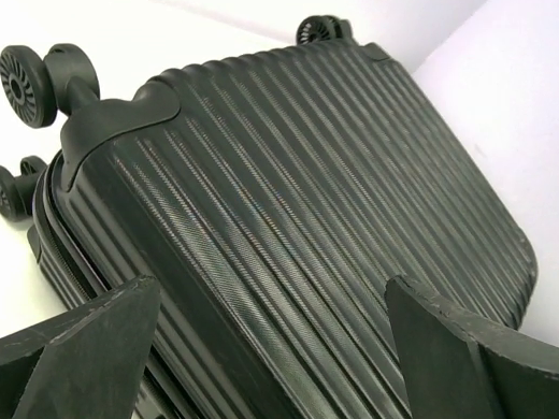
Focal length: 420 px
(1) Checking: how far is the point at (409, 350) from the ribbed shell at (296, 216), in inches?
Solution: The distance is about 6.8 inches.
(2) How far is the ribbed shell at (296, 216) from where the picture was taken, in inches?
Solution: Approximately 11.3 inches.
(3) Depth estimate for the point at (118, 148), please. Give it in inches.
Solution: Its depth is about 9.6 inches.
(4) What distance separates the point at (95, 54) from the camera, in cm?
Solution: The depth is 52.5 centimetres.
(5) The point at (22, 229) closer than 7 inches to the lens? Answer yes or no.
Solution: no
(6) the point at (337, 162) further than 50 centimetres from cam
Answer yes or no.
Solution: no
